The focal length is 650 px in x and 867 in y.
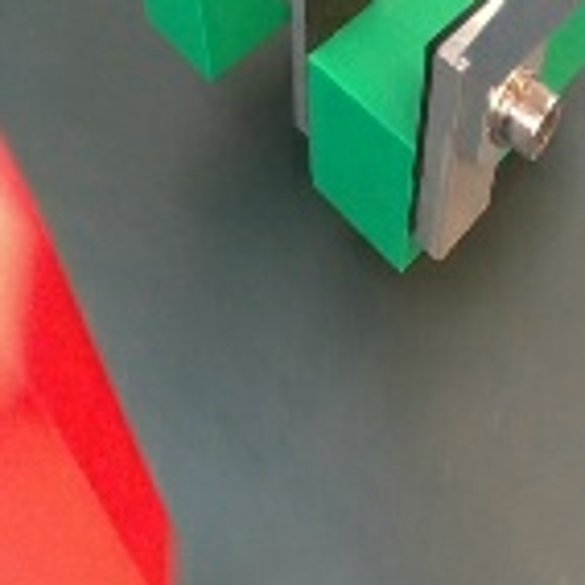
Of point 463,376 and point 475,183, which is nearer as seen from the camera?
point 475,183

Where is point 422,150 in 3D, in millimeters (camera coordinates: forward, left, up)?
(136, -28, 23)

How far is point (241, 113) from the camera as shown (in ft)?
0.671

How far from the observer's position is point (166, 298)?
17.3cm

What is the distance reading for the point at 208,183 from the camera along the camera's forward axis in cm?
19.1

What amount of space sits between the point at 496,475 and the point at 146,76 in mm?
145

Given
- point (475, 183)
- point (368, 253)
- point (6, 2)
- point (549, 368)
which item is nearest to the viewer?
point (475, 183)

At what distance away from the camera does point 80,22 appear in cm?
22.9

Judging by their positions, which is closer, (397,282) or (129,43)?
(397,282)

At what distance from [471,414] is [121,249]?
0.326 ft

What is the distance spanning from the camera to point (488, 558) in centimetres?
13.6

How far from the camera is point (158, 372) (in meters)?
0.163

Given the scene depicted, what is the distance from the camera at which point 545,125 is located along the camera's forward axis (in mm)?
112

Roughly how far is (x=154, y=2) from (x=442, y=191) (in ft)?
0.373

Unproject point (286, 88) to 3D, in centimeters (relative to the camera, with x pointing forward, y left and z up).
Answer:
(20.9, 0.2, 4.9)

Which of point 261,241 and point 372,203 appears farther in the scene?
point 261,241

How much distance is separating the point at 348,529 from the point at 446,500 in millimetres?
23

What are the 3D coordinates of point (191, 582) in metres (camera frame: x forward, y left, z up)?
(0.139, 0.021, -0.046)

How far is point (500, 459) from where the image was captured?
0.146m

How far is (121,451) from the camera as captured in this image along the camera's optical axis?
74 mm

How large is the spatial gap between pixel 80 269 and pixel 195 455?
0.180 ft

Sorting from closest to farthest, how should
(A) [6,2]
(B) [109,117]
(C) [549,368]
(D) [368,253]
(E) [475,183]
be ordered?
1. (E) [475,183]
2. (C) [549,368]
3. (D) [368,253]
4. (B) [109,117]
5. (A) [6,2]

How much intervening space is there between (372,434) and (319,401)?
14 millimetres
